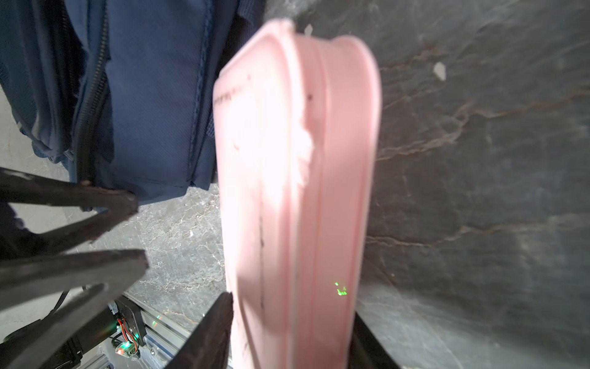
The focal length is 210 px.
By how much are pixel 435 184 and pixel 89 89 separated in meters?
0.159

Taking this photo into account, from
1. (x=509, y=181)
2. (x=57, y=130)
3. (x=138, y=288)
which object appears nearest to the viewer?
(x=509, y=181)

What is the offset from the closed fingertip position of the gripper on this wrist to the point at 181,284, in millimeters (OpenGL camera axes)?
(-116, -57, -141)

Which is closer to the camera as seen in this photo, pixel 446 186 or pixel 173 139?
pixel 446 186

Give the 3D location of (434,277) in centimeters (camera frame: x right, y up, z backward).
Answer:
(6.8, -4.0, -9.3)

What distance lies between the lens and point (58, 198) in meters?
0.110

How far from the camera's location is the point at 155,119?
9.8 cm

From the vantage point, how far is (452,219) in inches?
3.35

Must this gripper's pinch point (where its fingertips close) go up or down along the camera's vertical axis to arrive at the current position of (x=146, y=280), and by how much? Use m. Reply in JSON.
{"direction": "down", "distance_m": 0.078}

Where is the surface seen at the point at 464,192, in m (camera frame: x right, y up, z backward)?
(0.071, -0.003, -0.081)

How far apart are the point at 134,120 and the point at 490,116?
0.144 metres

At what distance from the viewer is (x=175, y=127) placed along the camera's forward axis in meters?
0.105

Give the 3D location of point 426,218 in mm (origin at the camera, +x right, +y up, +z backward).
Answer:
(62, -14, -90)

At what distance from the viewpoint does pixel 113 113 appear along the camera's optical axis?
0.092 m

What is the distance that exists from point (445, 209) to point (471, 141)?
0.026m

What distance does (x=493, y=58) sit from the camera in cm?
6.9

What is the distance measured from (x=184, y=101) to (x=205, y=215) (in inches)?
4.04

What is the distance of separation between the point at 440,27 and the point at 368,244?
89 millimetres

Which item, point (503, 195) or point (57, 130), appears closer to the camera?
point (503, 195)

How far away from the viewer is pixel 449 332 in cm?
9.5

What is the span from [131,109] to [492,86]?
0.141 meters

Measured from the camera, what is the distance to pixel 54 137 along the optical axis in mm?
139

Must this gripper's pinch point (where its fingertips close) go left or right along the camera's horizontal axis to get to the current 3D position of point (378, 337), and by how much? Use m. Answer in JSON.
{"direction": "right", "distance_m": 0.031}

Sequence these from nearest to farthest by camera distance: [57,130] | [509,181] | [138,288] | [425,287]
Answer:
[509,181]
[425,287]
[57,130]
[138,288]

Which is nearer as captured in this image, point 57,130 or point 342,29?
point 342,29

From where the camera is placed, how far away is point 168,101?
0.097 m

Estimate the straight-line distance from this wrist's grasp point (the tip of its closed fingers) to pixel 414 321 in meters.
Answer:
0.068
